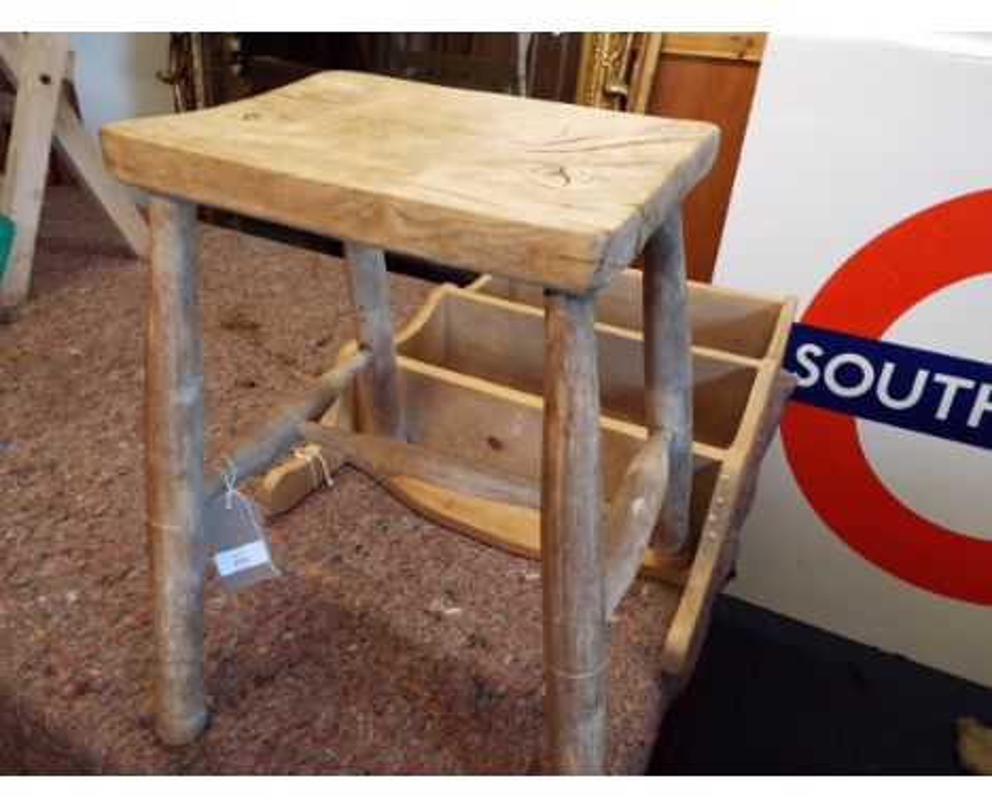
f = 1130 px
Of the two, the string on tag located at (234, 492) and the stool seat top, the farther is the string on tag.
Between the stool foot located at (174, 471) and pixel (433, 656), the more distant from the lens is pixel (433, 656).
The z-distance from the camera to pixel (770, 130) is 115 cm.
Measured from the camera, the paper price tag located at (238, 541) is 86 cm away.
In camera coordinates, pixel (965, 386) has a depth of 116 cm.
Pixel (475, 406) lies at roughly 102 cm from the camera.
